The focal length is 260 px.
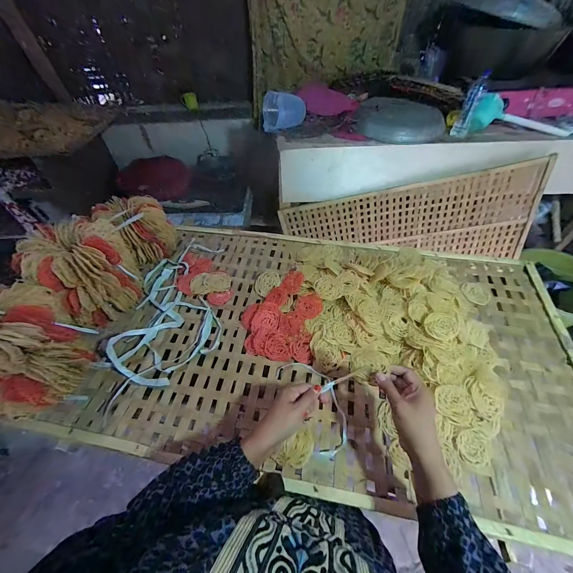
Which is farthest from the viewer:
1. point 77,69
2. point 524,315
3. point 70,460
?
point 77,69

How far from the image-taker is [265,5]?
1378 mm

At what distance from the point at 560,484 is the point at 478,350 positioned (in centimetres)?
24.4

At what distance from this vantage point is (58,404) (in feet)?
1.745

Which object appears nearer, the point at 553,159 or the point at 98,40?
the point at 553,159

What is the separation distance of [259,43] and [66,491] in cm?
258.3

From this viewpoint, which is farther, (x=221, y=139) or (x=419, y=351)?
(x=221, y=139)

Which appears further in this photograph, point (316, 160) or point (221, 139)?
point (221, 139)

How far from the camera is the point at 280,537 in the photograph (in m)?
0.272

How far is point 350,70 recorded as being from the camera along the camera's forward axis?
1.565 meters

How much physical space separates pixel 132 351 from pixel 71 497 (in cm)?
138.7

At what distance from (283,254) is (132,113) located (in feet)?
6.112

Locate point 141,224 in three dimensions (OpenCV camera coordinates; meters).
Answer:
(-0.373, -0.159, 0.682)

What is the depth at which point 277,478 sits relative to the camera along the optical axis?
0.445m

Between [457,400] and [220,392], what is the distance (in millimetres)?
469

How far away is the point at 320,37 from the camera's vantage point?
1.426m

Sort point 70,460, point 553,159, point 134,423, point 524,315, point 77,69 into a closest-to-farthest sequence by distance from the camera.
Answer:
point 134,423, point 524,315, point 553,159, point 70,460, point 77,69

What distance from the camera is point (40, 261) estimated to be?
0.503m

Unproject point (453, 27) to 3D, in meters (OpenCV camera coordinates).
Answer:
(0.827, -1.277, 1.322)

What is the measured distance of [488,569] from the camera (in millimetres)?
302

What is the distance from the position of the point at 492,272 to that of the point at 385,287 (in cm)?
33.6

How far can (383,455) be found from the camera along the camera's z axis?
0.478 meters

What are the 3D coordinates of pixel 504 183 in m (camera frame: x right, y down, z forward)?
(1.024, -0.480, 1.244)
